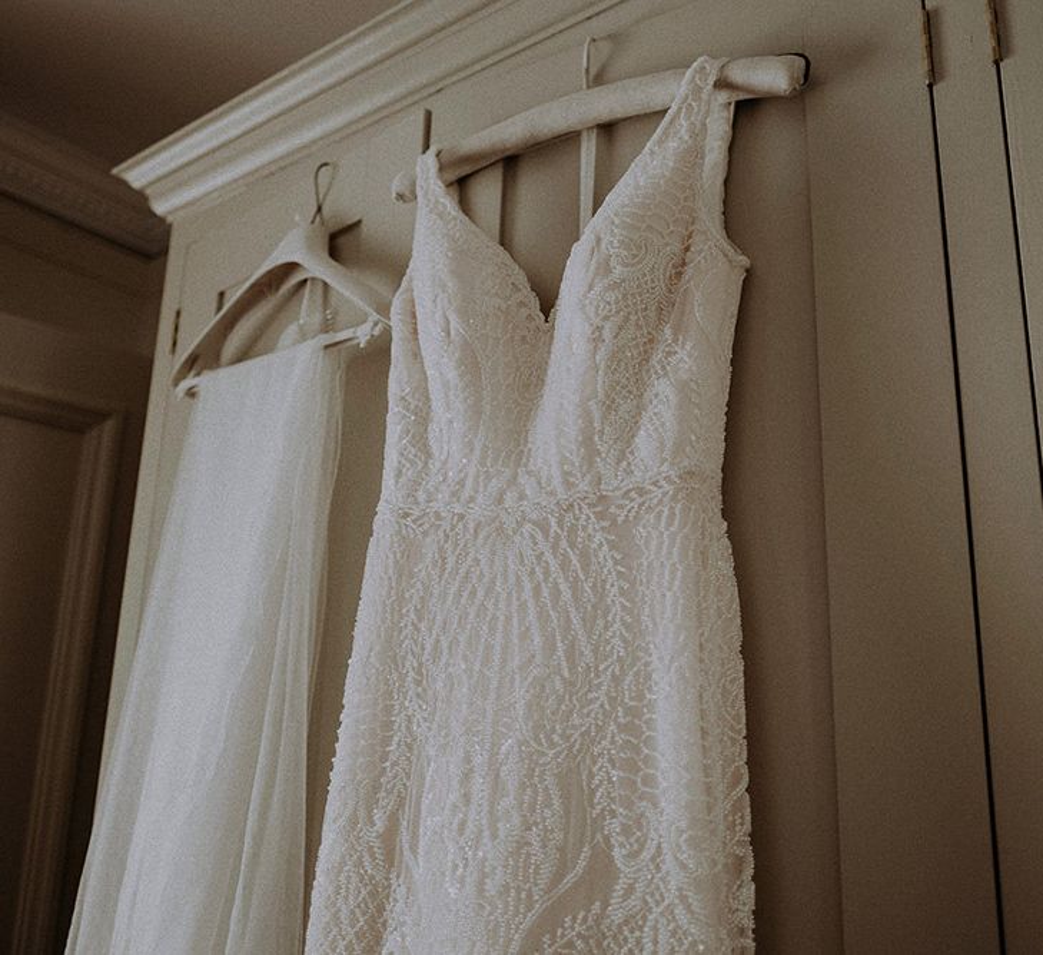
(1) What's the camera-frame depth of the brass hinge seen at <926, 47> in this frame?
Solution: About 47.3 in.
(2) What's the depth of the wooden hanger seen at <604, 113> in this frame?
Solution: About 53.0 in.
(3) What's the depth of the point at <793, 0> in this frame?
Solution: About 50.9 in.
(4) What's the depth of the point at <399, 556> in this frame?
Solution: About 50.6 in.
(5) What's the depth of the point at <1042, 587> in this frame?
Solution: About 42.1 in.
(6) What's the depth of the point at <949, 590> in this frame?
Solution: About 43.4 in.
